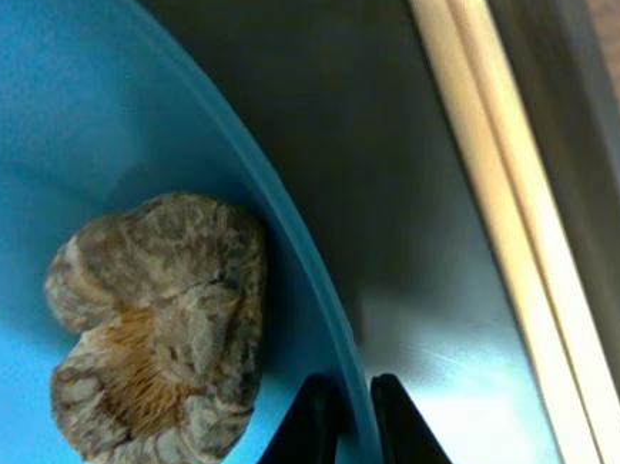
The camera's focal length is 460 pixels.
Distance of the surface at column 255, row 443 from the lens in centimeters?
11.3cm

How far away does the surface at column 538, row 342 sit from the point where this was shot in centimeters?
10.0cm

distance the surface at column 538, row 342 and the surface at column 255, row 293
(in centimeters)
6.4cm

From this vantage point, how far off is the surface at column 425, row 281 in centimeters?
10.5cm

Where along the depth axis is the surface at column 201, row 310, counting from the camera in centimeters?
9.4cm

